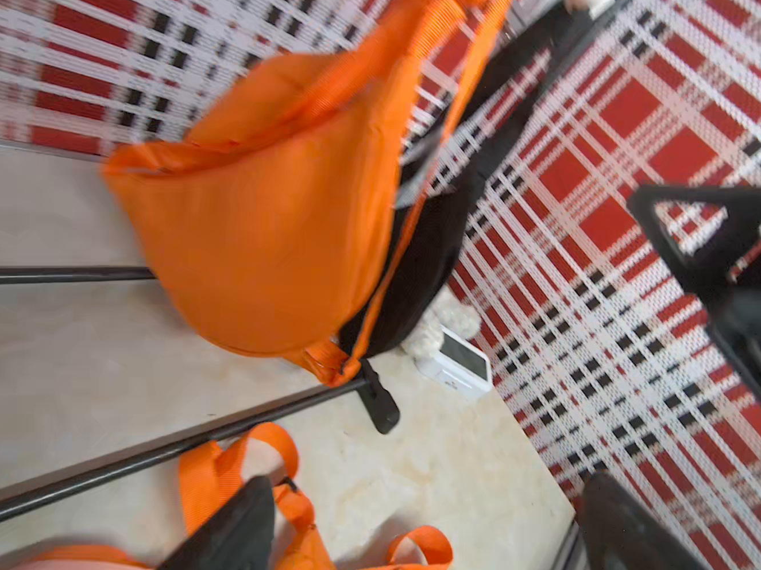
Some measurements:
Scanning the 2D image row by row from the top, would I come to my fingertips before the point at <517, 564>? Yes
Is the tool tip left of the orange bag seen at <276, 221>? No
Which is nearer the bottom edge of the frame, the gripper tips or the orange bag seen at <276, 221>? The gripper tips
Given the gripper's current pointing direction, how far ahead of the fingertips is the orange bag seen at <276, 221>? 0.221 meters
